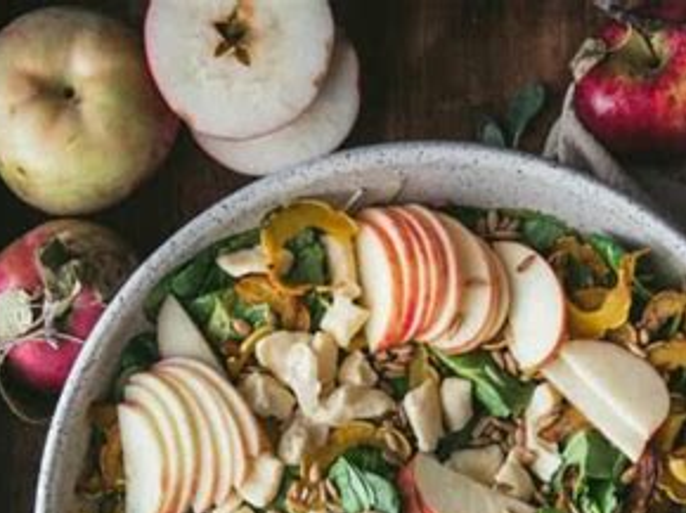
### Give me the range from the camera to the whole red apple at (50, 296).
Maybe 43.1 inches.

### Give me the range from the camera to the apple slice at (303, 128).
Maybe 44.3 inches.

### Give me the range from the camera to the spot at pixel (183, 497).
Maybe 43.0 inches.

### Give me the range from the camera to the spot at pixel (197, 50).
Maybe 43.4 inches.

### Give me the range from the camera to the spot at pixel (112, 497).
Maybe 43.6 inches.

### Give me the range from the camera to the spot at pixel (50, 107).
Maybe 43.7 inches.

